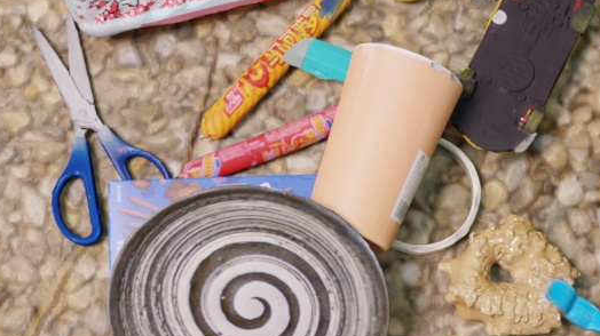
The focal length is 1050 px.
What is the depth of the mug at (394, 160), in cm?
69.3
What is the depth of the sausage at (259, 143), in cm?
73.9
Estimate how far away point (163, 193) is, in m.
0.70
